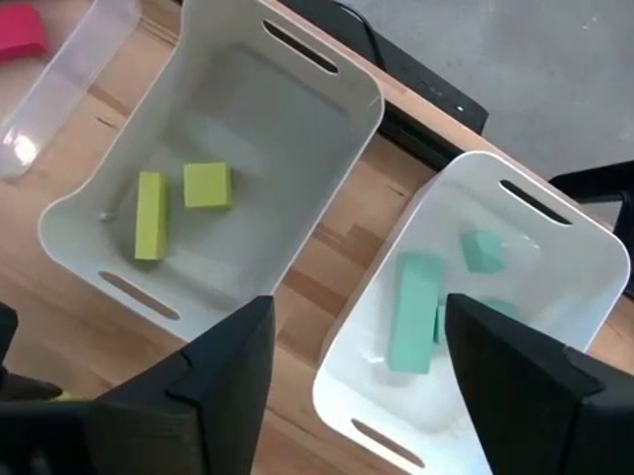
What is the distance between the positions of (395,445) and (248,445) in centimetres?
29.6

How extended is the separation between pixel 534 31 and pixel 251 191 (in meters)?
1.302

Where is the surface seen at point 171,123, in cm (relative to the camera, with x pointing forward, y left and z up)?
(32.7, 11.1, 8.7)

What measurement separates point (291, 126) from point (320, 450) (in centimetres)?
25.9

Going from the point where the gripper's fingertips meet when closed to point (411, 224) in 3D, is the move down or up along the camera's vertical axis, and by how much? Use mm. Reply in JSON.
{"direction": "up", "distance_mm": 29}

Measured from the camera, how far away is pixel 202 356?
0.073 meters

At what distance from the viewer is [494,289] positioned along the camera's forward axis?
346 millimetres

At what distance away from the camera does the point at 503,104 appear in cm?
125.5

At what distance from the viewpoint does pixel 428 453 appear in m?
0.343

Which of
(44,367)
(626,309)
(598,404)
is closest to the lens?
(598,404)

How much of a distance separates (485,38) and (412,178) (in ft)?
3.737

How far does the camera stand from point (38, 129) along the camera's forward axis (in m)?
0.310

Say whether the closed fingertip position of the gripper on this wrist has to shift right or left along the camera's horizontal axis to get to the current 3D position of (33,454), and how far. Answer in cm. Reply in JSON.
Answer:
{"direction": "left", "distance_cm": 3.7}

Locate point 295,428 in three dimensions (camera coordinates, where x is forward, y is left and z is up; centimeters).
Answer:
(34.1, 1.7, -15.2)

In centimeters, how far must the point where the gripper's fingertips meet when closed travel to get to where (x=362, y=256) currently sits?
23.7

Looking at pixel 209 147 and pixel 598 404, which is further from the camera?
pixel 209 147

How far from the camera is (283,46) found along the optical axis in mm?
297

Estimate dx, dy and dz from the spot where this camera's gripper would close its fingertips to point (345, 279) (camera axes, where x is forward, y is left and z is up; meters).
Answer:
(0.235, -0.010, -0.014)

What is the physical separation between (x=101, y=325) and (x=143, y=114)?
0.165 meters

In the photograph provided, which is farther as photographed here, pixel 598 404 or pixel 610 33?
pixel 610 33

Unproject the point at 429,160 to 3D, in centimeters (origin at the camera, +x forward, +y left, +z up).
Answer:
(33.7, -8.9, 6.1)

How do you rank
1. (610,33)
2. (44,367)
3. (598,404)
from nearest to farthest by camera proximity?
1. (598,404)
2. (44,367)
3. (610,33)

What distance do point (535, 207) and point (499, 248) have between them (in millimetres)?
45

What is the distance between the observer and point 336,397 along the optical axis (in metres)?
0.318

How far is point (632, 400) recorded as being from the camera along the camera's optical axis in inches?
2.18

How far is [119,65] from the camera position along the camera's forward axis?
13.22 inches
